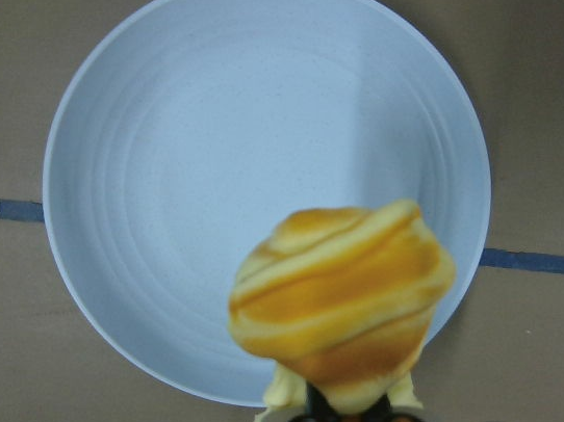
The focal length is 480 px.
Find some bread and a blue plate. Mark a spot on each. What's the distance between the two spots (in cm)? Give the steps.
Bread: at (343, 307), depth ≈ 11.6 cm
Blue plate: at (231, 170), depth ≈ 23.3 cm
Offset across the image ≈ 6.2 cm
Depth offset = 23.3 - 11.6 = 11.7 cm
Total distance = √(offset across the image² + depth offset²) = √(6.2² + 11.7²) = 13.2 cm
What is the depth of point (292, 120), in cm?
22.9
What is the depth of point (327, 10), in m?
0.206
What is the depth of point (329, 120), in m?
0.230
